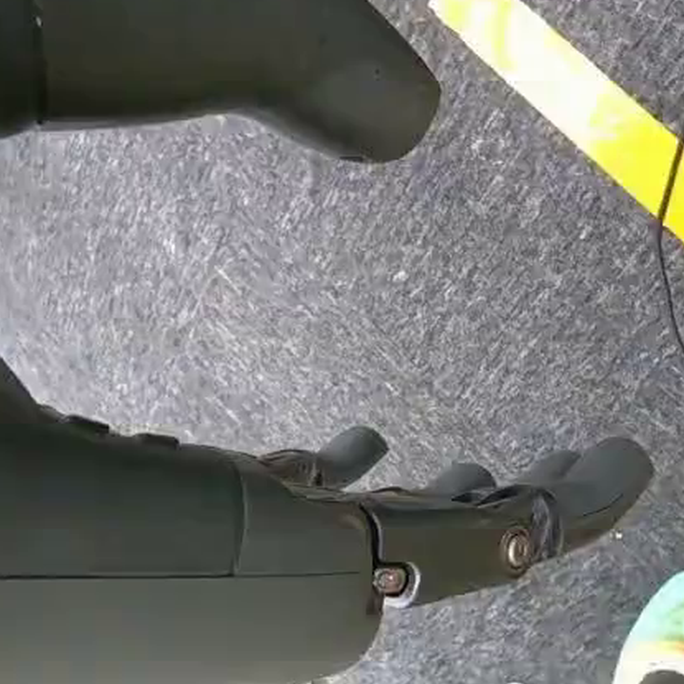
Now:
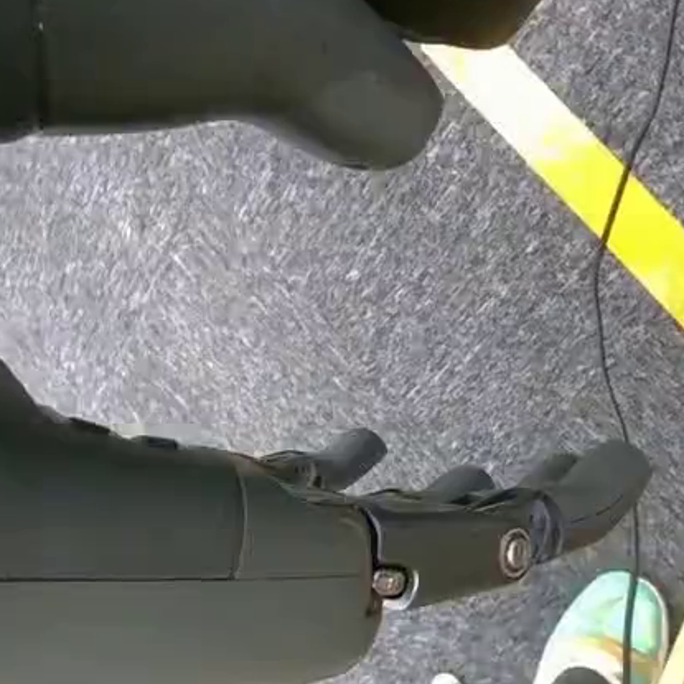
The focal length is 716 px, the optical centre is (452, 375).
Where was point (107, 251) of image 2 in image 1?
[154, 270]
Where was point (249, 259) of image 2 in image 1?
[294, 268]
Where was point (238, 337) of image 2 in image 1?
[286, 347]
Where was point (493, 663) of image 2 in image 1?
[564, 671]
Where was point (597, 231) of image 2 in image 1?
[653, 211]
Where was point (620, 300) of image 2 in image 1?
[683, 282]
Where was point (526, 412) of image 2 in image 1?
[588, 406]
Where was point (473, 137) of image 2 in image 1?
[518, 124]
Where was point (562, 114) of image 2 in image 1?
[611, 91]
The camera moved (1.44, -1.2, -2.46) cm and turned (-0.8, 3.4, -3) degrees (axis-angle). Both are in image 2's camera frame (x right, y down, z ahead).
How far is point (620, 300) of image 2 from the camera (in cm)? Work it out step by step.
Same point in image 1: (683, 282)
Lens distortion: small
With the camera's turn undone = (683, 282) rotated by (0.8, -3.4, 3) degrees = (642, 284)
Disparity in x = 642 - 620 = 22 px
Pixels from centre = 642 - 452 = 190 px
Depth = (focal length * move right - pixels from centre * move ahead) / disparity = (716 * 1.44 - 190 * (-2.46)) / 22 = (1031.04 - (-467.4)) / 22 = 1498.44 / 22 = 68.1 cm
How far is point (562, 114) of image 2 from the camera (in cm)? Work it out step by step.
Same point in image 1: (611, 91)
Lens distortion: small
With the camera's turn undone = (611, 91) rotated by (0.8, -3.4, 3) degrees = (582, 90)
Disparity in y = 90 - 114 = -24 px
Pixels from centre = 90 - 375 = -285 px
Depth = (focal length * move down - pixels from centre * move ahead) / disparity = (716 * (-1.2) - (-285) * (-2.46)) / (-24) = (-859.2 - 701.1) / (-24) = -1560.3 / (-24) = 65.0 cm
